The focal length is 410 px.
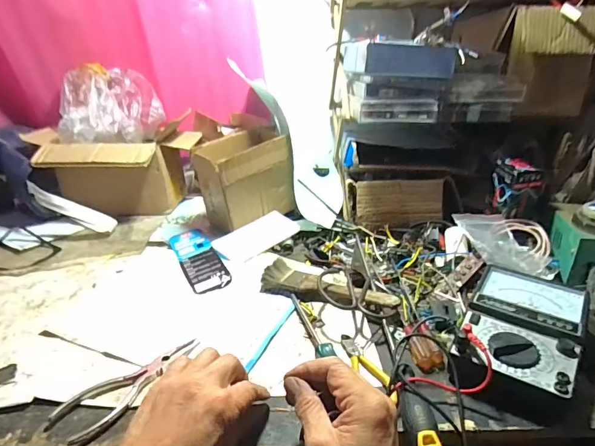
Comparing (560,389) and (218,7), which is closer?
(560,389)

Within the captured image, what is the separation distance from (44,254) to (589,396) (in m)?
0.772

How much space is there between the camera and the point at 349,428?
29.4cm

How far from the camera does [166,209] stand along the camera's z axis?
0.789 m

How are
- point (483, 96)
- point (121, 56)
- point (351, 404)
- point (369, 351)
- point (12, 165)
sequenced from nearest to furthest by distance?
1. point (351, 404)
2. point (369, 351)
3. point (483, 96)
4. point (12, 165)
5. point (121, 56)

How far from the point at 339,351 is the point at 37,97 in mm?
770

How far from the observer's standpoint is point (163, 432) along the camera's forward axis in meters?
0.303

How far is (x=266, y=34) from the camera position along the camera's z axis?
2.802 feet

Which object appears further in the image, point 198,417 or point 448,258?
point 448,258

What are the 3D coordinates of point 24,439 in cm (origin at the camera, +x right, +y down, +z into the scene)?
(-25.2, 19.9, 38.0)

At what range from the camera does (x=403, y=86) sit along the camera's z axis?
0.582 meters

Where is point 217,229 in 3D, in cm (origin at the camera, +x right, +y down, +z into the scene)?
(-14.3, 1.2, 73.1)

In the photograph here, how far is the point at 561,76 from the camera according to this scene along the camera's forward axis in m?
0.621

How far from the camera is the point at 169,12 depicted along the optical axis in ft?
2.635

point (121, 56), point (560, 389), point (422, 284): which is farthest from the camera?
point (121, 56)

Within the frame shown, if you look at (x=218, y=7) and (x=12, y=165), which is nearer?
(x=12, y=165)

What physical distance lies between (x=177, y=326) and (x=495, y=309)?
376 mm

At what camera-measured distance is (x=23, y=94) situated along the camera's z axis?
80.6cm

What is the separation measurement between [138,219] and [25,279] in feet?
0.683

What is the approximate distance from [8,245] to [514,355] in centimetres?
76.5

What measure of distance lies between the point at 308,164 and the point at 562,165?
492mm

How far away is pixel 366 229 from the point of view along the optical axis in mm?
665

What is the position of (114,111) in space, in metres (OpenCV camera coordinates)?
(-0.345, -0.211, 0.771)
